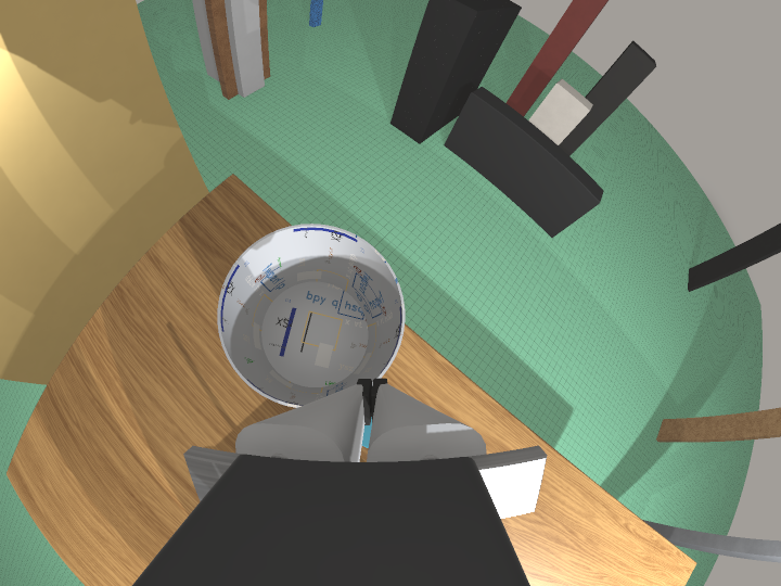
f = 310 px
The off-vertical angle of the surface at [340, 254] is 5°.
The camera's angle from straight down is 21°.
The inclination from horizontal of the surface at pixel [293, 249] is 86°.
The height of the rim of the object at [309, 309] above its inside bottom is 89 mm.
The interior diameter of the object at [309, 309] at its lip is 122 mm.
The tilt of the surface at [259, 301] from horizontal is 79°.
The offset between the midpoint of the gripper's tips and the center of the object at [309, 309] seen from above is 60 mm.
